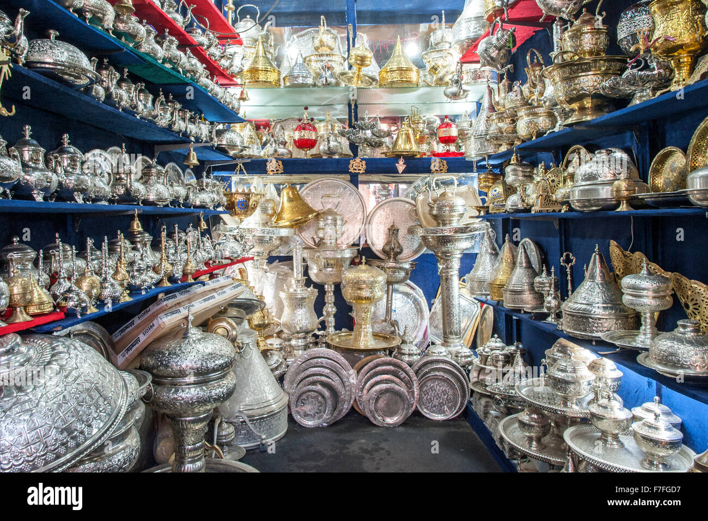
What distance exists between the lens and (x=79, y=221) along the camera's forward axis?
2.30 meters

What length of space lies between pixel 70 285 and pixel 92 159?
1.78 ft

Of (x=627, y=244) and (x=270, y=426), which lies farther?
(x=270, y=426)

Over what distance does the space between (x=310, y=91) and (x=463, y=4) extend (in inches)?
75.9

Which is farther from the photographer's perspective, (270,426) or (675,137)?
(270,426)

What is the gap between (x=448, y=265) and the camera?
138 inches

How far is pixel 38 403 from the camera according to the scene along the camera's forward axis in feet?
4.29

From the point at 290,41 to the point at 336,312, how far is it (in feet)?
8.59

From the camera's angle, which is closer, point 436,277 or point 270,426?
point 270,426

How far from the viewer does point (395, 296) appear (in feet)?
14.1

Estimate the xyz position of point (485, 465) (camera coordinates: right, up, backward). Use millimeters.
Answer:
(745, -1161, -2680)

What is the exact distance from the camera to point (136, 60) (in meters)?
2.34

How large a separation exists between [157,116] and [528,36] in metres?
2.49

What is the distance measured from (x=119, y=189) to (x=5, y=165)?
76cm

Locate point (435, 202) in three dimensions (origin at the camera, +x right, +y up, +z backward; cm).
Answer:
(60, 43, -347)

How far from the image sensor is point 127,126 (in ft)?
8.17

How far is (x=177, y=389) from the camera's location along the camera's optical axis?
74.9 inches

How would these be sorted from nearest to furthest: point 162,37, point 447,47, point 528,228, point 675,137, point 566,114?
point 675,137
point 566,114
point 162,37
point 528,228
point 447,47

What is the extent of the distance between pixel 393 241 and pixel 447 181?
3.65ft

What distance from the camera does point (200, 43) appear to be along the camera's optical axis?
3.04m

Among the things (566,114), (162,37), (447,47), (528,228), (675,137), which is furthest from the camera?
(447,47)

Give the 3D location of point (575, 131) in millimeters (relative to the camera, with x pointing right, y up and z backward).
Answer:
(1060, 619, -2266)

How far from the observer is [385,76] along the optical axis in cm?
402
